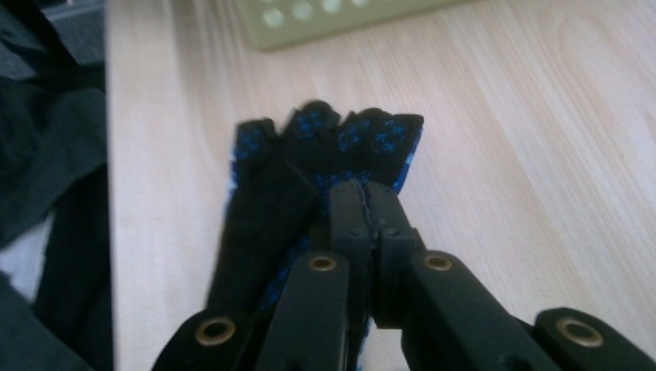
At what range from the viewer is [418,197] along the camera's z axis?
154mm

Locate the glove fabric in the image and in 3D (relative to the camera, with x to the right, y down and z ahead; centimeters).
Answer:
(341, 142), at (0.6, -1.9, 15.0)

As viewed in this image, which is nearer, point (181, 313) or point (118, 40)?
point (181, 313)

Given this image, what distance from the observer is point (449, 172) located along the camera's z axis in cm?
15.8

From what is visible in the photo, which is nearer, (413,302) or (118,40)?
(413,302)

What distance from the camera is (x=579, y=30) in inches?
7.27

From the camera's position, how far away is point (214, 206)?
0.517ft

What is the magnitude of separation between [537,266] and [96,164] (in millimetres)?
296

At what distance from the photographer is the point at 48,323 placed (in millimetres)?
223

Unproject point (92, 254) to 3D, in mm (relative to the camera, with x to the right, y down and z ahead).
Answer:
(-172, 50, 244)

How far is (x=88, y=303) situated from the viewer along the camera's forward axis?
0.23 metres

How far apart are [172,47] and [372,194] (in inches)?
6.52

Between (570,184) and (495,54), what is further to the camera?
(495,54)

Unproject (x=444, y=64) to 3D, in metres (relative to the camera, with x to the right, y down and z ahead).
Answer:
(0.063, -0.065, 0.180)

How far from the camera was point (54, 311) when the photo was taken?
22.7 centimetres

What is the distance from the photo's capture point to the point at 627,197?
15.0cm

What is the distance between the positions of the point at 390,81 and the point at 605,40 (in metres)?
0.12

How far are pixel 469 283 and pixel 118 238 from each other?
0.502ft
